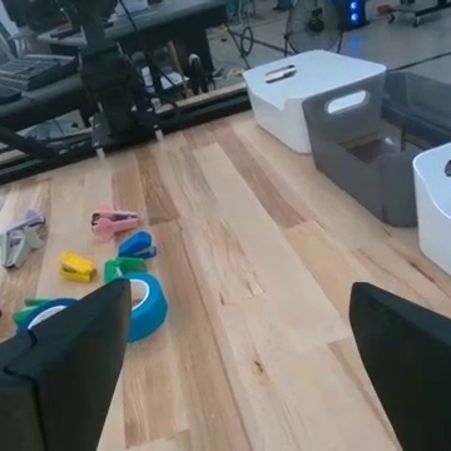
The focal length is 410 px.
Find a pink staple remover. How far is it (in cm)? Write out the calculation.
Position in the image: (112, 221)
Endpoints: (92, 223), (138, 223)
Apparent span = 138 - 92 = 46 px
True span: about 5.5 cm
Depth = focal length * true span / apparent span = 410 * 5.5 / 46 = 49.0 cm
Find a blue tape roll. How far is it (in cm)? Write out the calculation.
Position in the image: (148, 315)
Endpoints: (144, 273), (148, 335)
Apparent span = sqrt((148 - 144)^2 + (335 - 273)^2) = 62 px
True span: about 5.5 cm
Depth = focal length * true span / apparent span = 410 * 5.5 / 62 = 36.4 cm
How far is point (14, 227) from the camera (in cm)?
51.6
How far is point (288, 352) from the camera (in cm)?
29.8
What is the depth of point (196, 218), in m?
0.48
